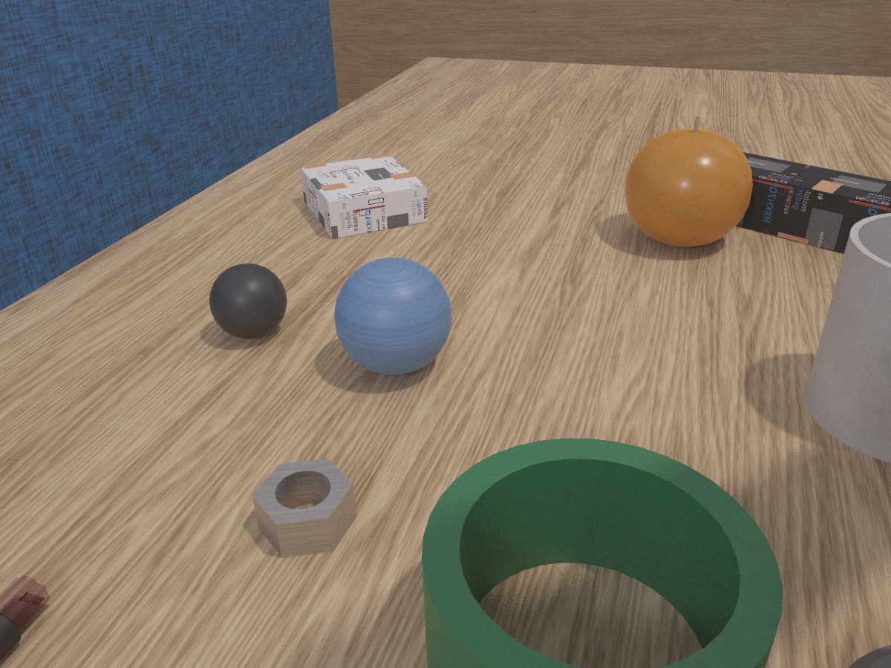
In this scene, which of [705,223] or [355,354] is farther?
[705,223]

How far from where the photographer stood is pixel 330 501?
270mm

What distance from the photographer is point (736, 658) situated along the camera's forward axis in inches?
7.00

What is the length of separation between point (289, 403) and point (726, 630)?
0.223 meters

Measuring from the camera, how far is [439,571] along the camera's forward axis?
20.2 cm

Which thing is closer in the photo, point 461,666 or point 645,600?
point 461,666

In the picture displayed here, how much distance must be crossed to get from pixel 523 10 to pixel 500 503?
2.343 m

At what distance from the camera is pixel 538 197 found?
573 millimetres

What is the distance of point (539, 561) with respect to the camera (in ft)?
0.863

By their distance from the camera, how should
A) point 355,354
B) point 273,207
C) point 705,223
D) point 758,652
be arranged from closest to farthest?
point 758,652 < point 355,354 < point 705,223 < point 273,207

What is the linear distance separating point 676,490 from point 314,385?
0.626 feet

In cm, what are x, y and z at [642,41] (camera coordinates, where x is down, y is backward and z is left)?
(-90.5, -231.7, -61.1)

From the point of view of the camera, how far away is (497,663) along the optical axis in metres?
0.178

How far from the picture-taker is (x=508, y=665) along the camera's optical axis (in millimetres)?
178

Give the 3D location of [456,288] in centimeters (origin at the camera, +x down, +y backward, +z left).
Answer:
(-2.7, -44.7, -0.6)

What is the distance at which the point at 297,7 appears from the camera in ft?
3.229

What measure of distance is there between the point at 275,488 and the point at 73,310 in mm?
229

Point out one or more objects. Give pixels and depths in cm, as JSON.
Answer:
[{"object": "ball", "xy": [393, 316], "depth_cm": 33.4}, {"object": "box", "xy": [364, 195], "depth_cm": 50.6}]
